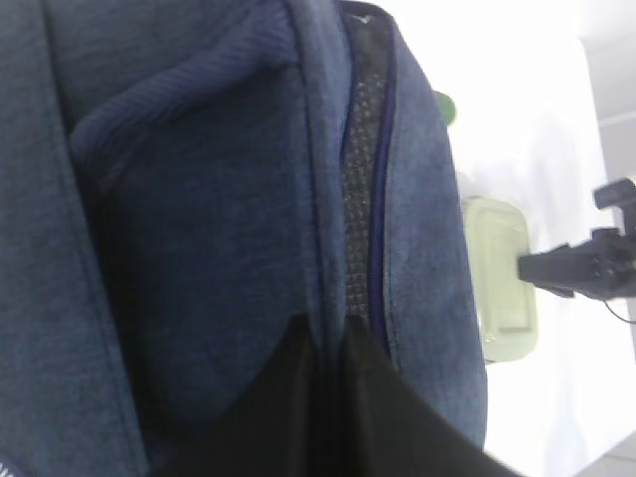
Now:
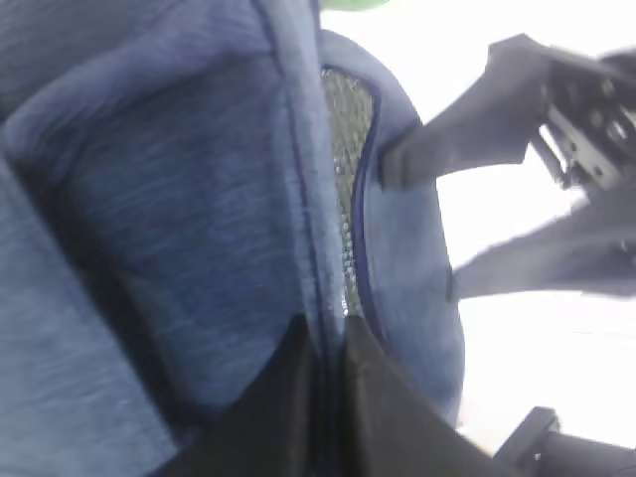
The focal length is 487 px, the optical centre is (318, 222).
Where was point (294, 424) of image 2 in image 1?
on the gripper
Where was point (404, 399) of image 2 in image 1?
on the gripper
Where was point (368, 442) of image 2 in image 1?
on the gripper
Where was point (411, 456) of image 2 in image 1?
on the gripper
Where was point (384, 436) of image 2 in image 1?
on the gripper
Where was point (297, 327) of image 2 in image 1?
on the gripper
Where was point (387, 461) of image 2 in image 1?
on the gripper
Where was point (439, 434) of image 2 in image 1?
on the gripper
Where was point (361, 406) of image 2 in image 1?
on the gripper
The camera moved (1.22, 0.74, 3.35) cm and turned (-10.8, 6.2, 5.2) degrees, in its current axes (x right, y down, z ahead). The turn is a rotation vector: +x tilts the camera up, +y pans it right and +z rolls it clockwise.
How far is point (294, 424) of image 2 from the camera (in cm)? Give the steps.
In image 1: it moves with the camera, so can't triangulate
Depth by eye ≈ 7.3 cm
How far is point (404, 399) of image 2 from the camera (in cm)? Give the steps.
In image 1: it moves with the camera, so can't triangulate
Depth by eye ≈ 8.0 cm
